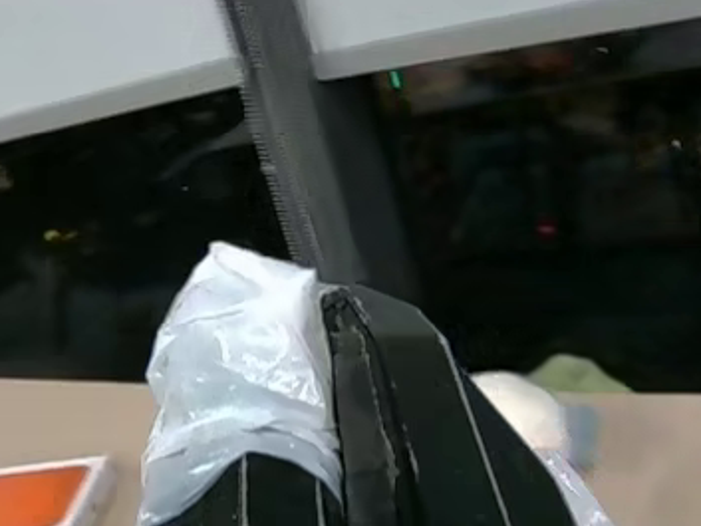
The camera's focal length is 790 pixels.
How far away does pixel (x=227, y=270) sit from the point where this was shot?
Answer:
10.0 centimeters.
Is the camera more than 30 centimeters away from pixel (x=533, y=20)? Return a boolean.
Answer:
True
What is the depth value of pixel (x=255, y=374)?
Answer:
7.7 centimeters.
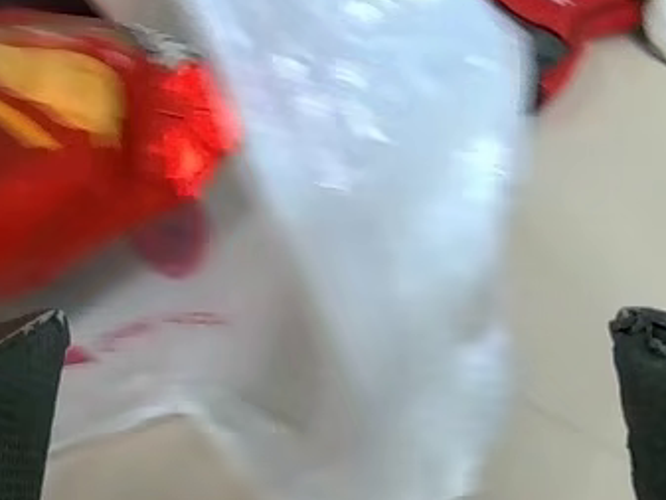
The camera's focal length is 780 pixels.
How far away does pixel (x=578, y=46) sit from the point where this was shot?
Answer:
42.1 centimeters.
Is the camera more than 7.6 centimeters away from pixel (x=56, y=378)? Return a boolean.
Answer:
True
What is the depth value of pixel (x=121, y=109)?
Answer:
15.6 centimeters.
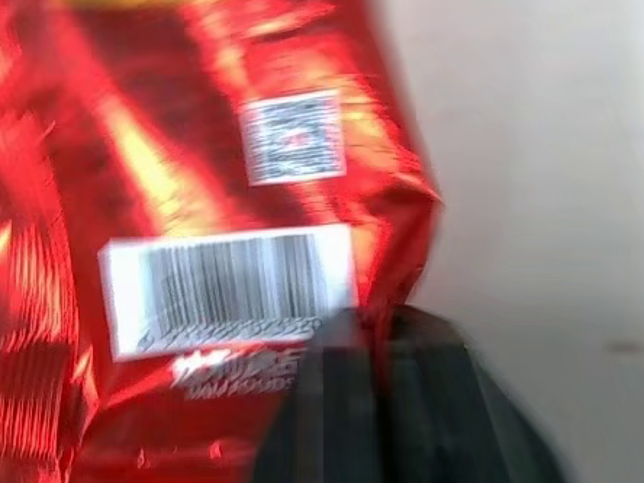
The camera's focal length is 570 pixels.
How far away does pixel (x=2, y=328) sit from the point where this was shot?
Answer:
10.0 centimeters.
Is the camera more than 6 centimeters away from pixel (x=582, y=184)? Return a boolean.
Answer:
True
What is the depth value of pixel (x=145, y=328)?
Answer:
9.8 centimeters.
